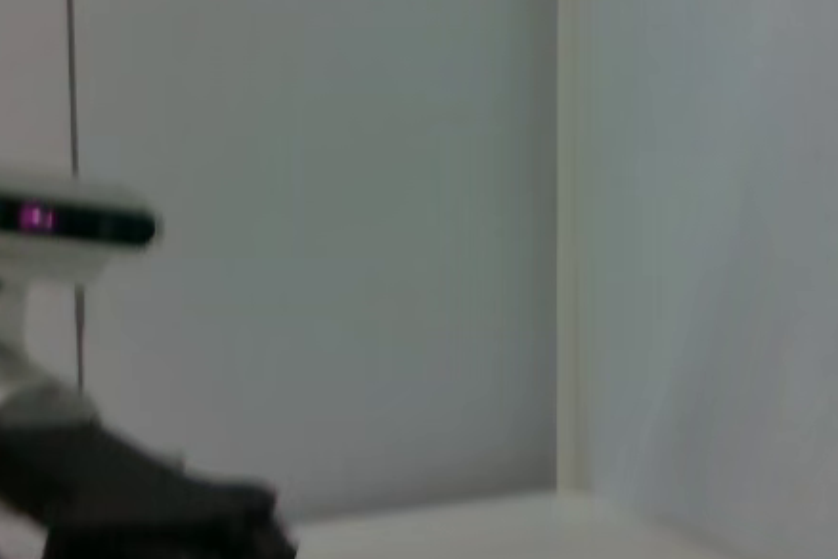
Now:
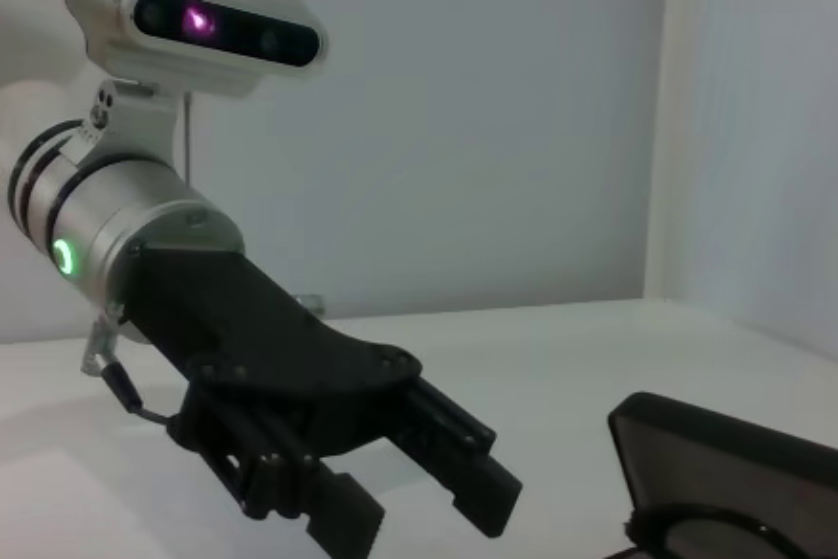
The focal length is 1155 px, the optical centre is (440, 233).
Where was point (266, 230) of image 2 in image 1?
[164, 433]
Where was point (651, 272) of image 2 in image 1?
[562, 461]
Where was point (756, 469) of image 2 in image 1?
out of view
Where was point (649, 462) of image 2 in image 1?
out of view
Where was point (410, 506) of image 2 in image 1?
out of view
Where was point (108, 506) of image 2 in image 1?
out of view
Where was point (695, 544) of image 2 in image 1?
out of view
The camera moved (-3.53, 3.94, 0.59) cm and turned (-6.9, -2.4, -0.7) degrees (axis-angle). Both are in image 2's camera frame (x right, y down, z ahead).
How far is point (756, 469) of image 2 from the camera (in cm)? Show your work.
Same point in image 1: out of view, so can't triangulate
Depth by eye ≈ 37.7 cm
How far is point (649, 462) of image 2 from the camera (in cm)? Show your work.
Same point in image 1: out of view, so can't triangulate
Depth by eye ≈ 42.0 cm
